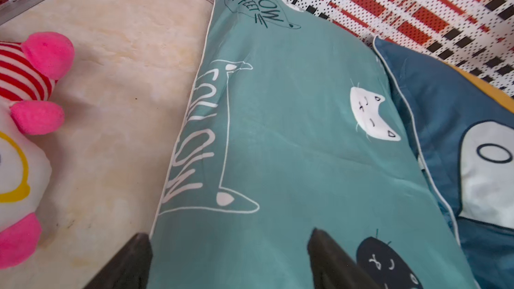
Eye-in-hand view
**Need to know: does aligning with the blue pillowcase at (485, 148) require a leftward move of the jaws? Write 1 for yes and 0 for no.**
0

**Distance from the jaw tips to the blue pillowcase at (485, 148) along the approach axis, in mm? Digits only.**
190

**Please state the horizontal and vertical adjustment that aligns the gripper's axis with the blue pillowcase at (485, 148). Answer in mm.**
right by 342, down by 90

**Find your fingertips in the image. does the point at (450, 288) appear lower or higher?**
lower

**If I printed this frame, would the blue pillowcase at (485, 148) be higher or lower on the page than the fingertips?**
higher

